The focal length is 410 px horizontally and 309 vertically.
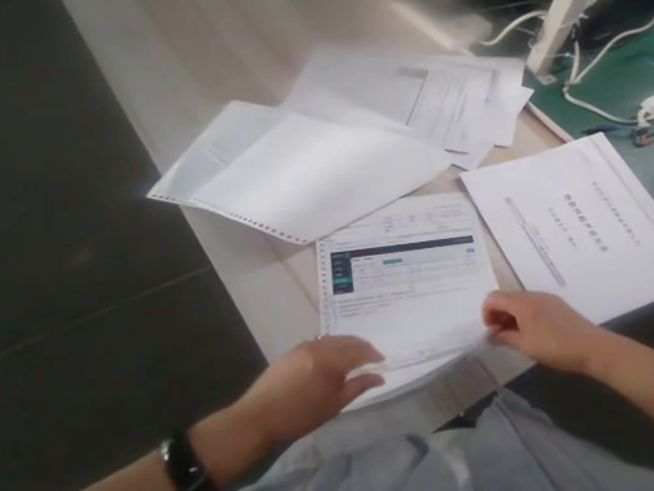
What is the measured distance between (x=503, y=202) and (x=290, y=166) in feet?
0.989

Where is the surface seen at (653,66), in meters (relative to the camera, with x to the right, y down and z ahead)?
(0.532, -0.382, 0.504)

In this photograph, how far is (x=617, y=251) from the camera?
1.578ft

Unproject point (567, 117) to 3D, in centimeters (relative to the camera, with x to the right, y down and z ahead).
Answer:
(34.9, -24.4, 51.9)

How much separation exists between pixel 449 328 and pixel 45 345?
134.3 cm

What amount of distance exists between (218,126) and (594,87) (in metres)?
0.583

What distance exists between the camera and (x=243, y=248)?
22.88 inches

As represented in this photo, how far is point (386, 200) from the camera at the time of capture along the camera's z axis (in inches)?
22.03

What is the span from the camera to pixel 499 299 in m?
0.387

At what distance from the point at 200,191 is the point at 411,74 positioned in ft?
1.249

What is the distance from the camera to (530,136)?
536 mm

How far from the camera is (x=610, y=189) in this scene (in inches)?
19.27

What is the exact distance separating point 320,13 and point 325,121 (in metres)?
0.308

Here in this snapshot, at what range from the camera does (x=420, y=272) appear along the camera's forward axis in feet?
1.748

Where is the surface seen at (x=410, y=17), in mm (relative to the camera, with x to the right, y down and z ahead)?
(122, -513, 612)

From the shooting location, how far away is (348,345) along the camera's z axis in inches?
17.35

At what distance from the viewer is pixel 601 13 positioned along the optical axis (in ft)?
1.415
